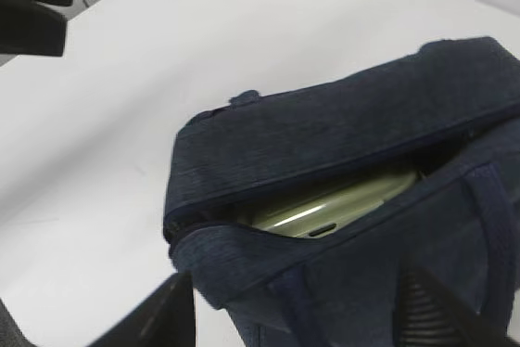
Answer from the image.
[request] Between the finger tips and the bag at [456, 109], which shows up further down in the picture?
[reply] the finger tips
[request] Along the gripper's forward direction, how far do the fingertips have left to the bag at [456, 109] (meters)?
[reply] 0.145 meters
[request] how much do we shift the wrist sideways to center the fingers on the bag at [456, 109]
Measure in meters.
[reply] right: 0.091 meters
